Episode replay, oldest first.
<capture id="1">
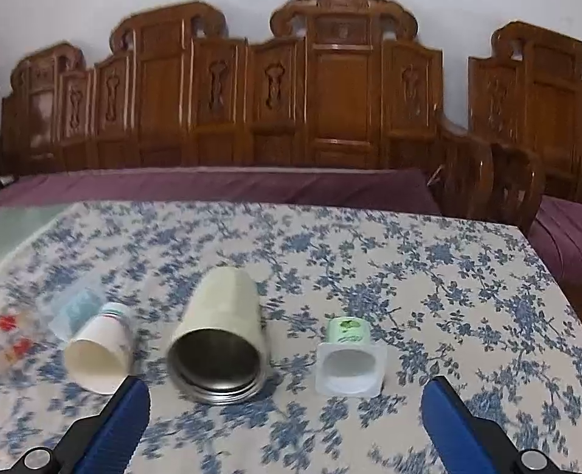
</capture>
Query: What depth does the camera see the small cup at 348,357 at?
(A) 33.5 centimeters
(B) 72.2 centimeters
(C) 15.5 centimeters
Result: (A) 33.5 centimeters
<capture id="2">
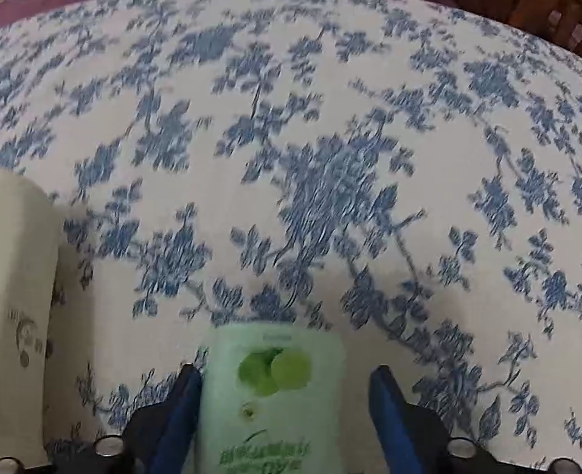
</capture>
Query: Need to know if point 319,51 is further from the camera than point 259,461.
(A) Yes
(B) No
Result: (A) Yes
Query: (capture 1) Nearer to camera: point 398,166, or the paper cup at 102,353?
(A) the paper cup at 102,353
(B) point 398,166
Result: (A) the paper cup at 102,353
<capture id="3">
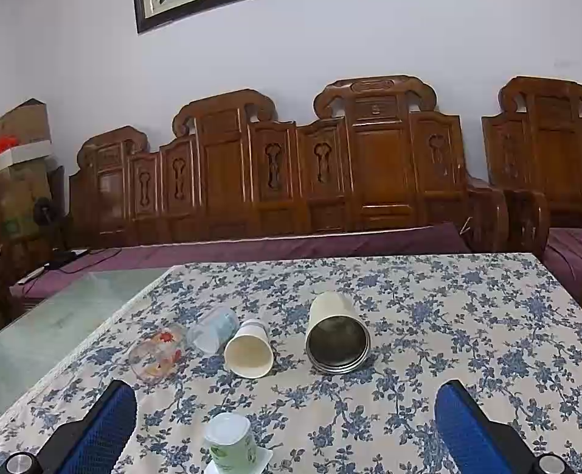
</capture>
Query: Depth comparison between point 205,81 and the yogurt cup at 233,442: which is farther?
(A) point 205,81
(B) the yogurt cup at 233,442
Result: (A) point 205,81
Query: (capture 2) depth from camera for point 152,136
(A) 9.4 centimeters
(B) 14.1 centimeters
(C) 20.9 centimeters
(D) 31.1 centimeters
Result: (C) 20.9 centimeters
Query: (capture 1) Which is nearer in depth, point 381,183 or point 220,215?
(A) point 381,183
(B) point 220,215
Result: (B) point 220,215
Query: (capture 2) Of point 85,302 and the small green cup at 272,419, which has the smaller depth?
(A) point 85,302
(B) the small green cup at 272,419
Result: (B) the small green cup at 272,419
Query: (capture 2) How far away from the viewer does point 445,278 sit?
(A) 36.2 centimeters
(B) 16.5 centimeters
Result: (B) 16.5 centimeters
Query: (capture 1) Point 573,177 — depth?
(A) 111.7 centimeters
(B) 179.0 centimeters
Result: (A) 111.7 centimeters
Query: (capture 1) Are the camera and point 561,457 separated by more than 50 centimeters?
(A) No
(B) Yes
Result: (A) No
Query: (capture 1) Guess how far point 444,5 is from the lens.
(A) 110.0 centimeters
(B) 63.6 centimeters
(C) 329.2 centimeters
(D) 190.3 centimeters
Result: (A) 110.0 centimeters
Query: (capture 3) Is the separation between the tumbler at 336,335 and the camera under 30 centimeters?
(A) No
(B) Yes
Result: (A) No
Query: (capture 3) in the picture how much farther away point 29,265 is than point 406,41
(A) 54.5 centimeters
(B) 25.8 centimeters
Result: (B) 25.8 centimeters
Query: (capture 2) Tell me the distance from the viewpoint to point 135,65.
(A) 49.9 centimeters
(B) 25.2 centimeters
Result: (B) 25.2 centimeters
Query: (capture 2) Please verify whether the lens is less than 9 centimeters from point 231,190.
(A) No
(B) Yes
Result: (A) No
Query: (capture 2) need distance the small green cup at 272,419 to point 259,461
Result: 1.2 centimeters
